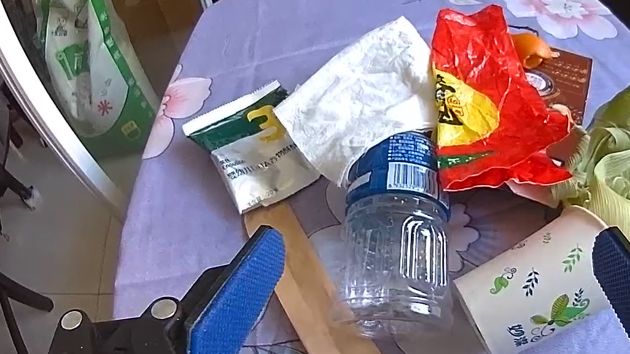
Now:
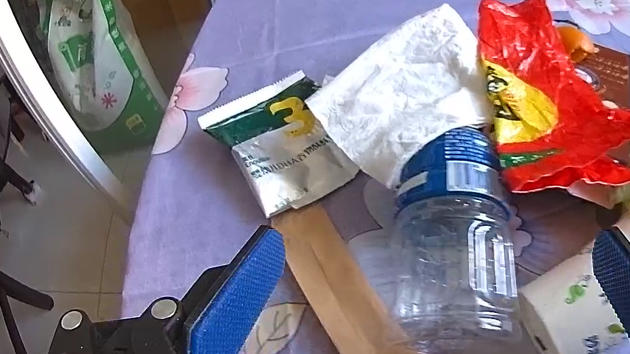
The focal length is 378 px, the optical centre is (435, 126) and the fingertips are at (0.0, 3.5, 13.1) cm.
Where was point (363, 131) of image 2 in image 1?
[322, 136]
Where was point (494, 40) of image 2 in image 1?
[447, 49]
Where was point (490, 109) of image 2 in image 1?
[436, 115]
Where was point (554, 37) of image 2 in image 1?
[507, 44]
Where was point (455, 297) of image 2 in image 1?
[387, 283]
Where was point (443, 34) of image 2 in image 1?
[398, 45]
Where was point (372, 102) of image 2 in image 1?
[332, 110]
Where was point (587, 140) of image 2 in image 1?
[522, 142]
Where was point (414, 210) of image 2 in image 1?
[359, 206]
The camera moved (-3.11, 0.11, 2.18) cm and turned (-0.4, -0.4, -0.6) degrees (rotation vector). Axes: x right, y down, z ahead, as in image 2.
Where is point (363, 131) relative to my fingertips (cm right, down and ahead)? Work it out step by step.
Same point in image 1: (322, 136)
Lens distortion: too large to triangulate
Estimated depth ≈ 23.0 cm
Right of the camera = (x − centre x) × depth ÷ focal length = (363 − 435) × 23.0 ÷ 378 = -4.4 cm
Down from the camera = (y − centre y) × depth ÷ focal length = (131 − 126) × 23.0 ÷ 378 = 0.3 cm
Offset = (right, down, depth) − fingertips = (-4.4, 0.3, 23.0) − (0.0, 3.5, 13.1) = (-4.4, -3.2, 9.9) cm
Between the fingers? no
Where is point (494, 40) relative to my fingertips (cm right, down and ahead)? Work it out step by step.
Same point in image 1: (447, 49)
Lens distortion: small
Without the rotation = (447, 49) rotated by (0.4, 0.4, 0.6) degrees = (450, 46)
Disparity in x = 450 − 494 = -44 px
Pixels from centre = 450 − 435 = 15 px
Depth = (focal length × move right − pixels from centre × move ahead) ÷ disparity = (378 × (-3.11) − 15 × 2.18) ÷ (-44) = (-1175.58 − 32.7) ÷ (-44) = -1208.28 ÷ (-44) = 27.5 cm
Right of the camera ≈ 4.4 cm
Down from the camera ≈ -6.5 cm
Offset = (right, down, depth) − fingertips = (4.4, -6.5, 27.5) − (0.0, 3.5, 13.1) = (4.4, -10.0, 14.4) cm
Between the fingers? no
